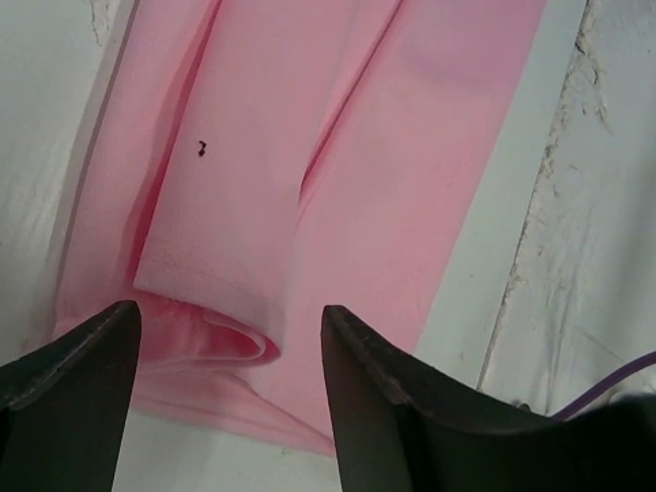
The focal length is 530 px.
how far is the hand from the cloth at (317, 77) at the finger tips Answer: 4.4 inches
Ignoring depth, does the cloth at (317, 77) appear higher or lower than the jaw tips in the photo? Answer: higher
